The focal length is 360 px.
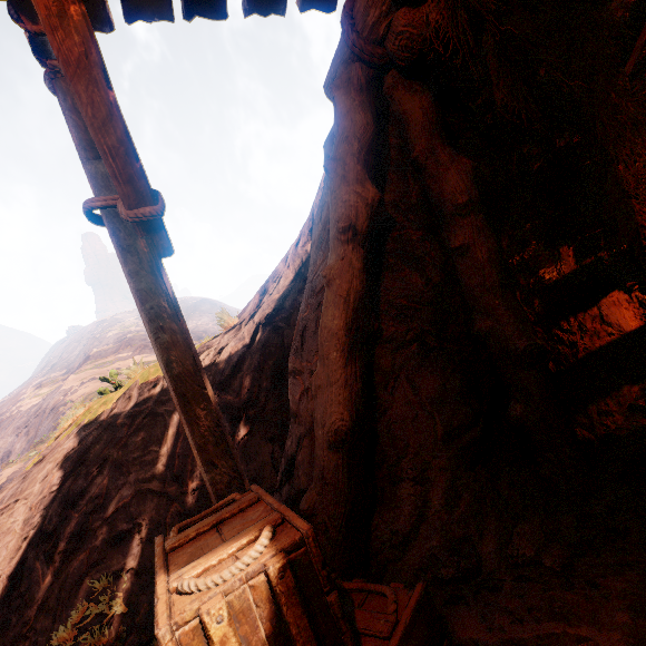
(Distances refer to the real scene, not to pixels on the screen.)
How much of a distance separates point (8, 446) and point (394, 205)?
191 feet

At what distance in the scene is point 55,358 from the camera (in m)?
75.4

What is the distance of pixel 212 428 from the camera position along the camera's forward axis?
2.51m

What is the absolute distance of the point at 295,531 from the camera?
1657 millimetres

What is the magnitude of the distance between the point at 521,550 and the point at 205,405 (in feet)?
7.63

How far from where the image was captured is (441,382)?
2948 mm

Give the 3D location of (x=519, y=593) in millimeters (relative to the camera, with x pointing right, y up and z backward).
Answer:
(1195, -1636, -2130)

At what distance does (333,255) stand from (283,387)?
2245 millimetres

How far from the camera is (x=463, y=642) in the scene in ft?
6.39

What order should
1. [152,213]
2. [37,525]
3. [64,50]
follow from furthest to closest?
[37,525]
[152,213]
[64,50]

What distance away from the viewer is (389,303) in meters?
3.01

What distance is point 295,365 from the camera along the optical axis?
10.9 feet

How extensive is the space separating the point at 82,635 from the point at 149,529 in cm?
83

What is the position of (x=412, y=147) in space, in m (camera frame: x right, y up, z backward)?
(0.79, 1.54, -3.09)

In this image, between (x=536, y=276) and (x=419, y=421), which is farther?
(x=536, y=276)

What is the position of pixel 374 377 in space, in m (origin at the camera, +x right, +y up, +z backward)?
(0.43, -0.44, -2.89)

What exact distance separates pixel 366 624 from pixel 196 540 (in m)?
0.99

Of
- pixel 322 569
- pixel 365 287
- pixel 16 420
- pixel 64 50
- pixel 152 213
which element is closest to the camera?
pixel 322 569

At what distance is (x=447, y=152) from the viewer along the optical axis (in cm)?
296

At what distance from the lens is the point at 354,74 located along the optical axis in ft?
9.95

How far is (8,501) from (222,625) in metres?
4.69

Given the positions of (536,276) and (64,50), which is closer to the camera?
(64,50)

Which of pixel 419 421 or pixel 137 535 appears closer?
pixel 419 421
